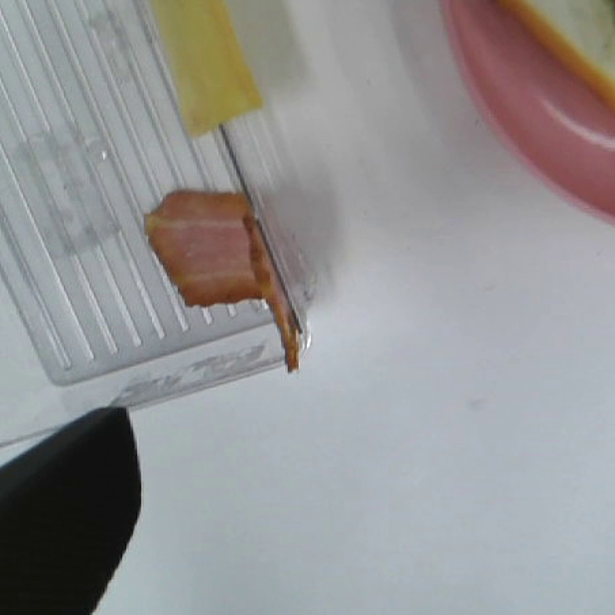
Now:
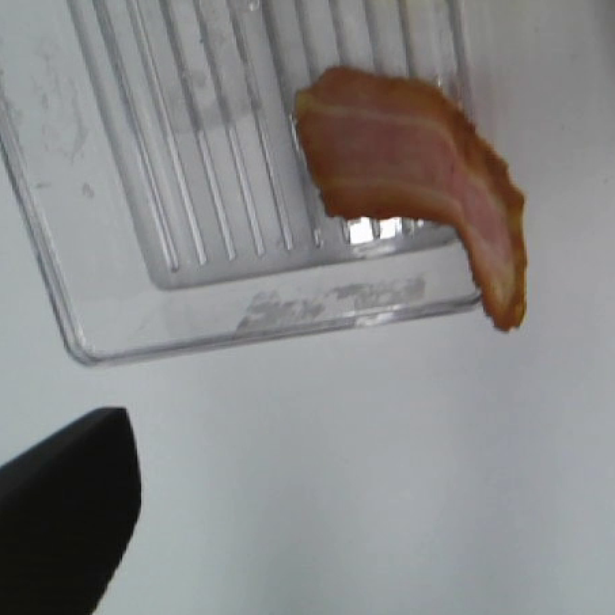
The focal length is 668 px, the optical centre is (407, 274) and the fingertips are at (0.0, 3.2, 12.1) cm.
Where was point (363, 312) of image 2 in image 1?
[209, 377]
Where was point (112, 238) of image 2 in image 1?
[10, 349]
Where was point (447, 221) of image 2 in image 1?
[264, 295]
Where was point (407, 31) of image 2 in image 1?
[229, 158]
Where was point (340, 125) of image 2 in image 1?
[184, 235]
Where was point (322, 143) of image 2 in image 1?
[172, 250]
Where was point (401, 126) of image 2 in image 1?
[234, 229]
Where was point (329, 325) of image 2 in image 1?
[181, 391]
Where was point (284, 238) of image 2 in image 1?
[155, 329]
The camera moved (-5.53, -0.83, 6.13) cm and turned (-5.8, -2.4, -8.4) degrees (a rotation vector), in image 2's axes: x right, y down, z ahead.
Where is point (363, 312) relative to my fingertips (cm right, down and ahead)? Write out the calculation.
In image 1: (209, 377)
Lens distortion: small
Without the rotation = (209, 377) rotated by (5.8, 2.4, 8.4) degrees = (233, 281)
Disparity in x = 233 - 363 = -130 px
Pixels from centre = 233 - 407 = -174 px
Depth = (focal length × move right - pixels from centre × move ahead) / disparity = (668 × (-5.53) - (-174) × 6.13) / (-130) = (-3694.04 - (-1066.62)) / (-130) = -2627.42 / (-130) = 20.2 cm
Right of the camera = (x - centre x) × depth / focal length = (363 - 407) × 20.2 / 668 = -1.3 cm
Down from the camera = (y - centre y) × depth / focal length = (312 - 274) × 20.2 / 668 = 1.1 cm
From the fingertips = (right, down, depth) - fingertips = (-1.3, 1.1, 20.2) - (0.0, 3.2, 12.1) = (-1.3, -2.1, 8.1) cm
Would the fingertips close on that exact spot? no
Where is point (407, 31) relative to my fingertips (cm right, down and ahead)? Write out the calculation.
In image 1: (229, 158)
Lens distortion: small
Without the rotation = (229, 158) rotated by (5.8, 2.4, 8.4) degrees = (279, 65)
Disparity in x = 279 - 407 = -128 px
Pixels from centre = 279 - 407 = -128 px
Depth = (focal length × move right - pixels from centre × move ahead) / disparity = (668 × (-5.53) - (-128) × 6.13) / (-128) = (-3694.04 - (-784.64)) / (-128) = -2909.4 / (-128) = 22.7 cm
Right of the camera = (x - centre x) × depth / focal length = (407 - 407) × 22.7 / 668 = 0.0 cm
Down from the camera = (y - centre y) × depth / focal length = (31 - 274) × 22.7 / 668 = -8.3 cm
From the fingertips = (right, down, depth) - fingertips = (0.0, -8.3, 22.7) - (0.0, 3.2, 12.1) = (0.0, -11.5, 10.6) cm
Would the fingertips close on that exact spot? no
